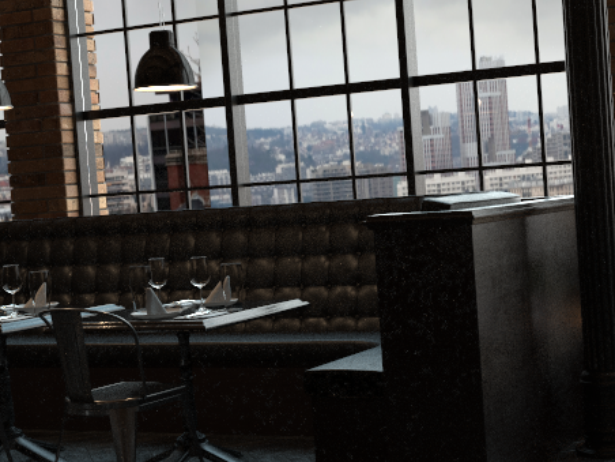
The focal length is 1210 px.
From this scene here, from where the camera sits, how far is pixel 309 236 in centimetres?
685

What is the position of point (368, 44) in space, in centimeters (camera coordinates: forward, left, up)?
(725, -37, 112)

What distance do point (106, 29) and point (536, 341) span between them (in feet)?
13.8

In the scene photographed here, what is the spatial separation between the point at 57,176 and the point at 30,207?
0.31 meters

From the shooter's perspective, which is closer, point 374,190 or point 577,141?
point 577,141

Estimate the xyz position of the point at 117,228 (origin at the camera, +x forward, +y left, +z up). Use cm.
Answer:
(755, 114, 2)

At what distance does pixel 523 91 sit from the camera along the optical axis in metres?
6.77

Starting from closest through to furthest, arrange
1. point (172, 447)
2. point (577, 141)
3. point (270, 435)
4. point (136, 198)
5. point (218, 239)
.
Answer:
point (577, 141) → point (172, 447) → point (270, 435) → point (218, 239) → point (136, 198)

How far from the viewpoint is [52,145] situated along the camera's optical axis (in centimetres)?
826

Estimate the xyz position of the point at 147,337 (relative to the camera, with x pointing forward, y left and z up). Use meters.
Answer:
(6.96, 0.89, -0.60)

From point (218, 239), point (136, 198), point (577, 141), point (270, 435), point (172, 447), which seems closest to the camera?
point (577, 141)

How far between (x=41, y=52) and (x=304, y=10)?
189 cm

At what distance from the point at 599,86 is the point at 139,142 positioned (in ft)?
12.3

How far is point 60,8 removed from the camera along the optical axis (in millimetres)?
8270

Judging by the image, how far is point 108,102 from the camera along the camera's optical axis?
8245mm

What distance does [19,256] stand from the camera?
25.9ft

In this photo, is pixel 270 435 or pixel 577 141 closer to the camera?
pixel 577 141

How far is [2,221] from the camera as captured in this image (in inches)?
317

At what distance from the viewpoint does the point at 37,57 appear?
8253 mm

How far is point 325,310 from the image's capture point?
674cm

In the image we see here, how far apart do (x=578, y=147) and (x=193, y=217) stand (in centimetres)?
275

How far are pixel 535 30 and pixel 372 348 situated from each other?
2077 mm
